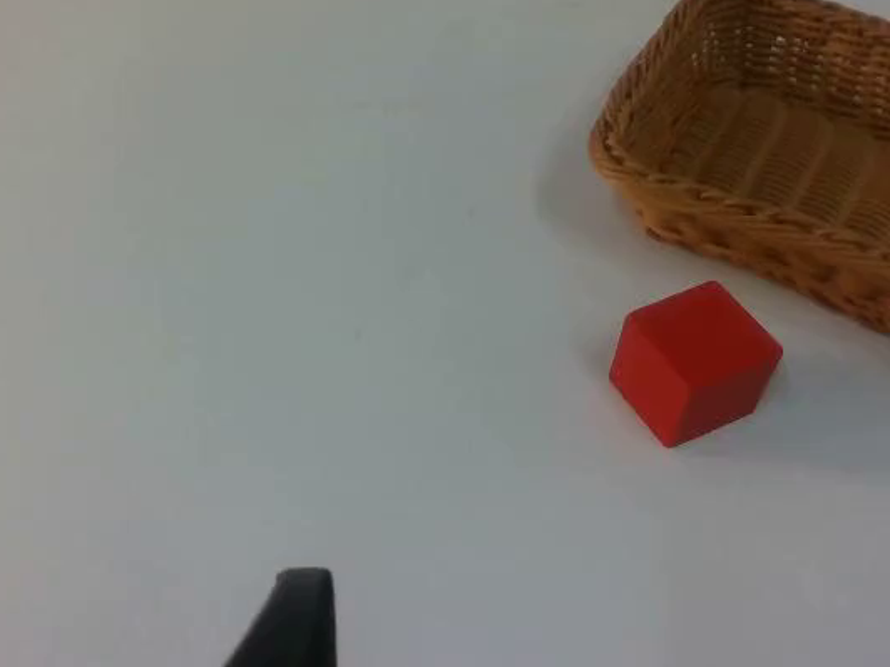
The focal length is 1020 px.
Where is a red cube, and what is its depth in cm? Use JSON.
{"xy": [695, 361], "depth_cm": 44.5}
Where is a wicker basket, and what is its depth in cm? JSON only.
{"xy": [743, 131], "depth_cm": 59.8}
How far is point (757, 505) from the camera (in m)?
0.453
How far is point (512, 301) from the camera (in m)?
0.534
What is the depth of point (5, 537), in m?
0.445
